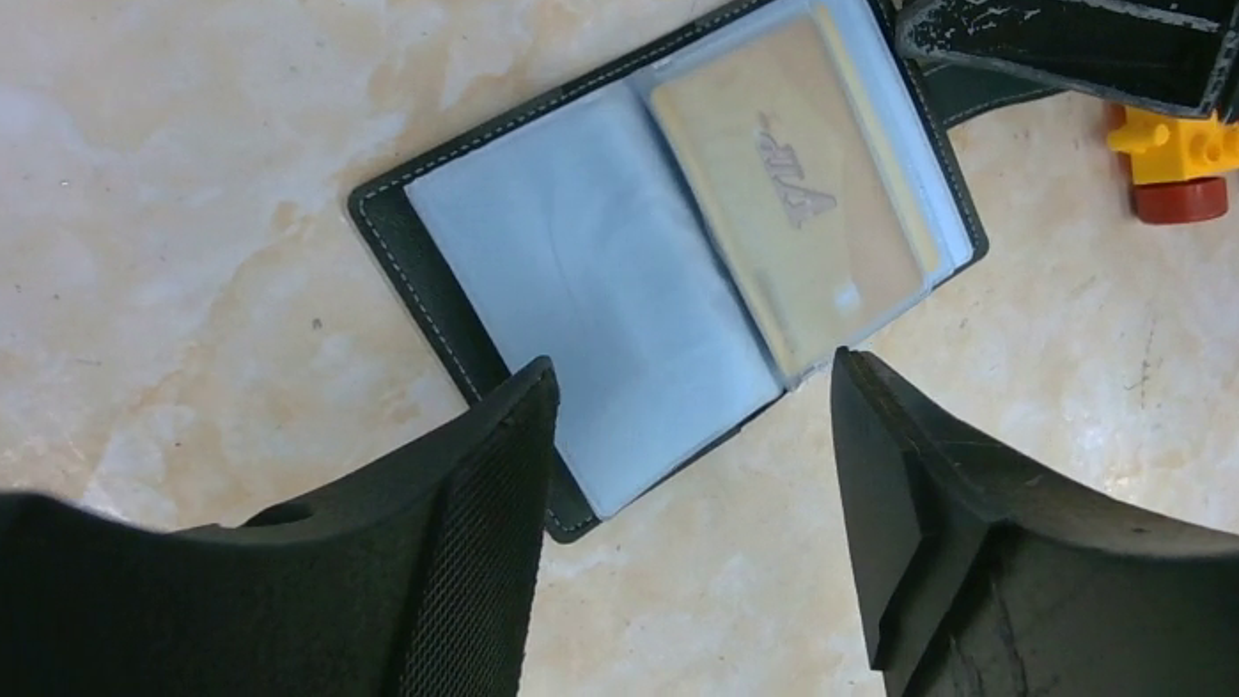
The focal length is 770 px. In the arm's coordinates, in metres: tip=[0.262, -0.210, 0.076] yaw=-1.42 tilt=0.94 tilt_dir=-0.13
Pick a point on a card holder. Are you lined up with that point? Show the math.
Card holder: pixel (674, 231)
Spot straight below the gripper: (630, 349)
Offset right in the image ≈ 0.012 m
Offset up in the image ≈ 0.031 m
Image right, in the arm's axes = (cos(yaw), sin(yaw)) = (cos(-1.42), sin(-1.42)) = (0.150, -0.989)
Image up, in the arm's axes = (-sin(yaw), cos(yaw)) = (0.989, 0.150)
Move = offset right · image right + offset up · image up = 0.012 · (0.150, -0.989) + 0.031 · (0.989, 0.150) = (0.032, -0.007) m
Target = tip + move = (0.262, -0.210) + (0.032, -0.007) = (0.294, -0.217) m
Length of the move = √(0.032² + (-0.007)²) = 0.033 m
Lined up (within 0.02 m)? 0.033 ≥ 0.02, so no
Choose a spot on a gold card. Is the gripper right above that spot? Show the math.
Gold card: pixel (773, 133)
Spot straight below the gripper: (630, 349)
Offset right in the image ≈ 0.039 m
Offset up in the image ≈ 0.058 m
Image right, in the arm's axes = (cos(yaw), sin(yaw)) = (cos(-1.42), sin(-1.42)) = (0.150, -0.989)
Image up, in the arm's axes = (-sin(yaw), cos(yaw)) = (0.989, 0.150)
Move = offset right · image right + offset up · image up = 0.039 · (0.150, -0.989) + 0.058 · (0.989, 0.150) = (0.063, -0.030) m
Target = tip + move = (0.262, -0.210) + (0.063, -0.030) = (0.325, -0.240) m
Length of the move = √(0.063² + (-0.030)²) = 0.070 m
Lined up (within 0.02 m)? 0.070 ≥ 0.02, so no
